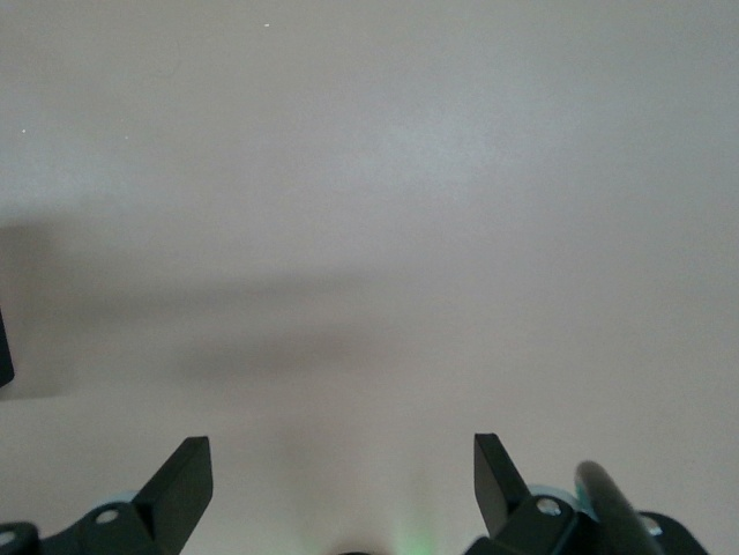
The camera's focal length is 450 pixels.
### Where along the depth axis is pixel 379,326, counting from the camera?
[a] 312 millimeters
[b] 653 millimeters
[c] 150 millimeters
b

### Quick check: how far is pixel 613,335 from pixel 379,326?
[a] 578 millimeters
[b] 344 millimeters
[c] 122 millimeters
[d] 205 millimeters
b

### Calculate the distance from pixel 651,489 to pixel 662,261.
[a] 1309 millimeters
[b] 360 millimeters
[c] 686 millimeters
b

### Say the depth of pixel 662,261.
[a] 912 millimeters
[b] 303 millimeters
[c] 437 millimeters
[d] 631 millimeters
d

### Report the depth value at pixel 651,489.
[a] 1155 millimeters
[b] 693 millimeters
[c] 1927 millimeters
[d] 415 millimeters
b

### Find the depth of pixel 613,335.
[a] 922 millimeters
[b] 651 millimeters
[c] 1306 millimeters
b

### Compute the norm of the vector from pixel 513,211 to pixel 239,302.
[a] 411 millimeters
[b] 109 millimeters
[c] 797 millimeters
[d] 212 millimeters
a

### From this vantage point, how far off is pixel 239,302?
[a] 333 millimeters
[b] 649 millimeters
b

